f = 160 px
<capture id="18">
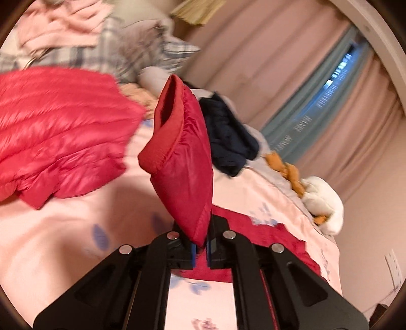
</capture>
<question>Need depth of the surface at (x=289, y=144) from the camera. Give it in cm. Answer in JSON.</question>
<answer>{"answer_cm": 122.9}</answer>
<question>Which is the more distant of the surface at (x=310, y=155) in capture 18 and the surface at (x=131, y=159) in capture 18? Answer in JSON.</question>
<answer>{"answer": "surface at (x=310, y=155) in capture 18"}</answer>
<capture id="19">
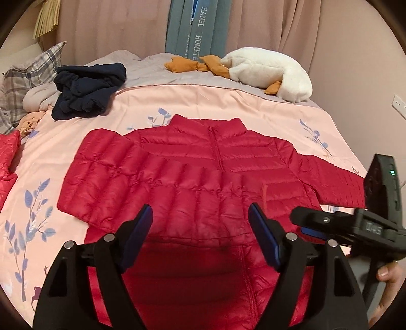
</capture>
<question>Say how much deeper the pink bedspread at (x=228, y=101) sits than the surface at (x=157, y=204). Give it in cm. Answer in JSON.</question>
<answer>{"answer_cm": 31.2}</answer>
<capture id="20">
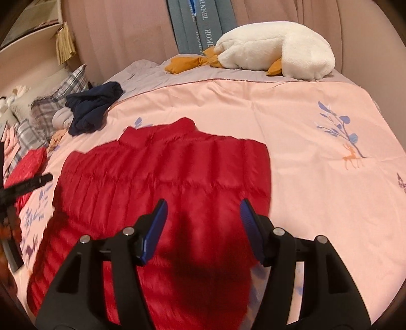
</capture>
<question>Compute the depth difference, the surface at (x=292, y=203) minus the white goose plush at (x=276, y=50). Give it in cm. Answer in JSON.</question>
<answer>{"answer_cm": -20.3}</answer>
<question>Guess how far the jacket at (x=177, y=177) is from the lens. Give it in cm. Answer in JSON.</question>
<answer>{"answer_cm": 20.1}</answer>
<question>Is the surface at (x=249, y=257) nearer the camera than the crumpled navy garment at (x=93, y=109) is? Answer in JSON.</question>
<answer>{"answer": true}</answer>
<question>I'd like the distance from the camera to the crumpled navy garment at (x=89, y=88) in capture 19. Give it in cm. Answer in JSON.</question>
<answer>{"answer_cm": 36.6}</answer>
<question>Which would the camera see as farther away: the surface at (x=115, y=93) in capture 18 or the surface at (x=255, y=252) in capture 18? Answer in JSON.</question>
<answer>{"answer": "surface at (x=115, y=93) in capture 18"}</answer>
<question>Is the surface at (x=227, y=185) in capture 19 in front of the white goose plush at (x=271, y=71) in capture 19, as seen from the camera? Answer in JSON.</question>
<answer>{"answer": true}</answer>
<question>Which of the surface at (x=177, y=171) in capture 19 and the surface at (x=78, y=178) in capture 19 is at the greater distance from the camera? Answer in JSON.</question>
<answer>{"answer": "surface at (x=177, y=171) in capture 19"}</answer>
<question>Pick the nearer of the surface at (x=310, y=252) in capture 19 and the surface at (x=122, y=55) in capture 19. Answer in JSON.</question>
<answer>{"answer": "surface at (x=310, y=252) in capture 19"}</answer>
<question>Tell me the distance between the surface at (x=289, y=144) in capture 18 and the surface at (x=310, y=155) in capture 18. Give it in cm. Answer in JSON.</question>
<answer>{"answer_cm": 24.1}</answer>
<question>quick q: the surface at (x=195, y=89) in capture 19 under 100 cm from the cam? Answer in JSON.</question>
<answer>{"answer": true}</answer>
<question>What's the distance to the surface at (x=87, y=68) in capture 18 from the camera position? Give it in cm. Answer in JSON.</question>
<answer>{"answer_cm": 29.2}</answer>
